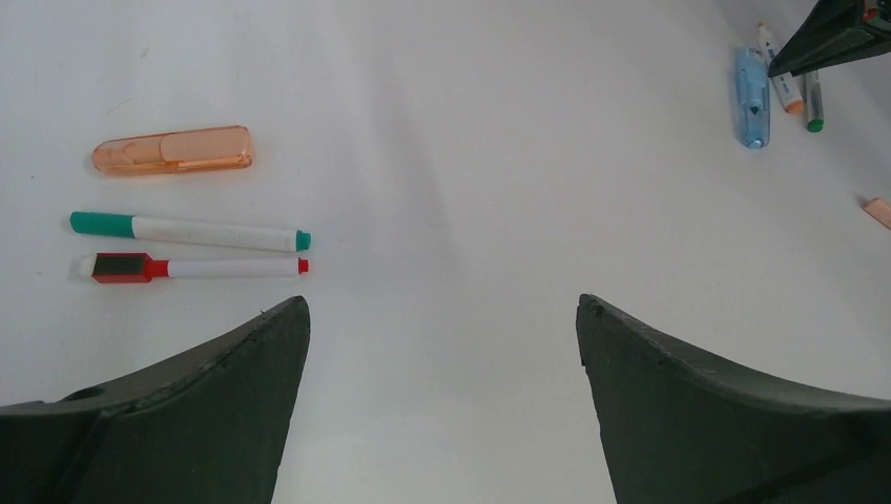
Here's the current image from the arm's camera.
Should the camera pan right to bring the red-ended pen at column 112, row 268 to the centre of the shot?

no

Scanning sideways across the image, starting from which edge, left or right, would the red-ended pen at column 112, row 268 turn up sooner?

left

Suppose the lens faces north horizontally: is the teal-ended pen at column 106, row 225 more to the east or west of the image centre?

west

